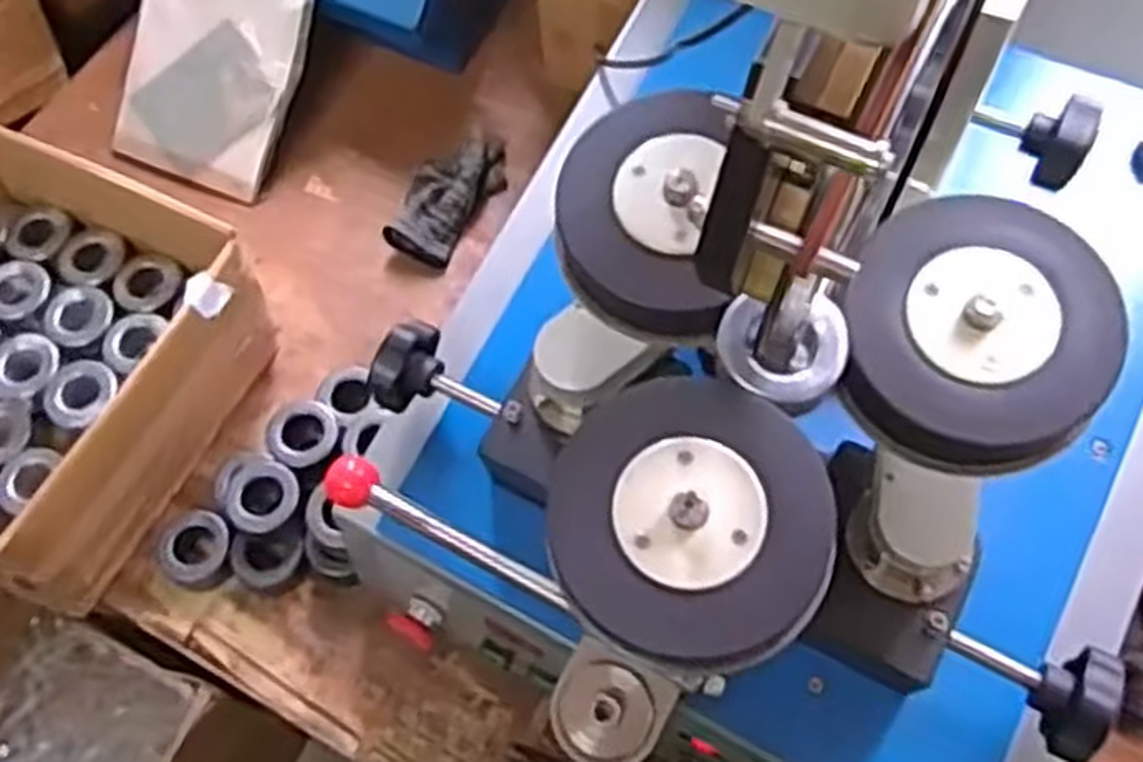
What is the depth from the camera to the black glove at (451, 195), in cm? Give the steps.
Opposite edges: (492, 136), (404, 257)
Physical span across the line of sight ≈ 15.1 cm
Span in the image = √((492 - 404)² + (257 - 136)²) = 150 px
Focal length ≈ 1100 px
Depth = focal length × physical span / span in the image = 1100 × 15.1 / 150 = 110.7 cm
